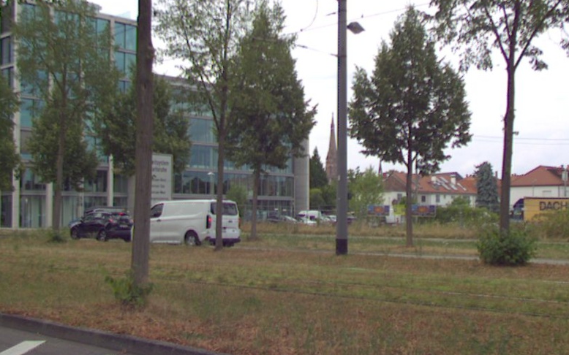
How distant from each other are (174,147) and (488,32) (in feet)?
85.9

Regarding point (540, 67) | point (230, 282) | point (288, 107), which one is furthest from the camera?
point (288, 107)

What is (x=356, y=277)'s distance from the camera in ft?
46.1

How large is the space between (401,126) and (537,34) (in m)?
15.4

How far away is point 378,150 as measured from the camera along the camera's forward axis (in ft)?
109

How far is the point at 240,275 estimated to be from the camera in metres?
14.9

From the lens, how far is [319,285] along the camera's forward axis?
12.5 m

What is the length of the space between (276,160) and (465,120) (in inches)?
416

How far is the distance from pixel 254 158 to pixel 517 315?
2941 centimetres

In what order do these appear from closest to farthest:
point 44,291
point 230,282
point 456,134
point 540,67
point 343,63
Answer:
point 44,291 → point 230,282 → point 540,67 → point 343,63 → point 456,134

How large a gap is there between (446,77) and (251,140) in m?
11.5

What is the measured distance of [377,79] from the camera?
32661 millimetres

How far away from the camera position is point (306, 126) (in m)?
38.3

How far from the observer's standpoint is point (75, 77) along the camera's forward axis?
31.4 meters

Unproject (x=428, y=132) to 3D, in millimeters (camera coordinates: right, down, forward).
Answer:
(6472, -1953, 33057)

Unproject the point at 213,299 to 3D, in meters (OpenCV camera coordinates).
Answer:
(-1.03, 1.73, 10.59)

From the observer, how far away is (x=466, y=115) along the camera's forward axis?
108ft

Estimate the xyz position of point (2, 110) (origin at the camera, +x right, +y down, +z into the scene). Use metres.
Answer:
(-15.13, -3.48, 38.84)

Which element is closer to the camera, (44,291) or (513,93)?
(44,291)

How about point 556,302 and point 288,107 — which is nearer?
point 556,302

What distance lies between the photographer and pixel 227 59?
2367 centimetres

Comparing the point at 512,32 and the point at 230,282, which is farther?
the point at 512,32

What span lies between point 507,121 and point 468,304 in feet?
30.2
